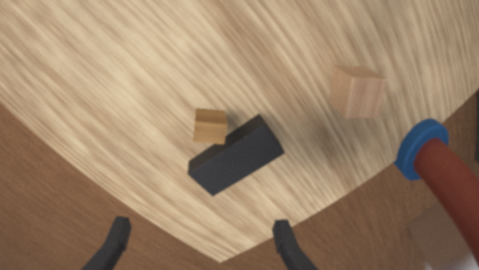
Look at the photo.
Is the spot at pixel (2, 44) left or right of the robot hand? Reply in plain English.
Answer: With respect to the fingers, the spot at pixel (2, 44) is located on the left.
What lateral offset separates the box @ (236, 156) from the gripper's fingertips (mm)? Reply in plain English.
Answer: Measured left/right from the fingertips, the box @ (236, 156) sits 30 millimeters to the right.
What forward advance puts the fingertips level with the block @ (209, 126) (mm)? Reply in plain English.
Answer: Moving straight along its axis, the tool tip reaches the level of the block @ (209, 126) after 96 millimeters.
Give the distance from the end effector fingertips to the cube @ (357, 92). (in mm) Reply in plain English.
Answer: The distance from the fingertips to the cube @ (357, 92) is 161 millimeters.
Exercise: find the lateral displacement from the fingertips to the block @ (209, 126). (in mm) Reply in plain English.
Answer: To line the gripper up with the block @ (209, 126), it needs to move 5 millimeters to the right.
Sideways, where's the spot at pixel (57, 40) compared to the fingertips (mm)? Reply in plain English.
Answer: For the fingers to line up with the spot at pixel (57, 40), the hand should shift 132 millimeters to the left.
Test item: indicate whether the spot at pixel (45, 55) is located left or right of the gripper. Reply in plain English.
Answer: To reach the spot at pixel (45, 55), the hand has to go left.
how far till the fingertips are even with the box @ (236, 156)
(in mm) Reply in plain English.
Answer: Counting only the direction the gripper points, the box @ (236, 156) is ahead of the jaw tips by 100 millimeters.
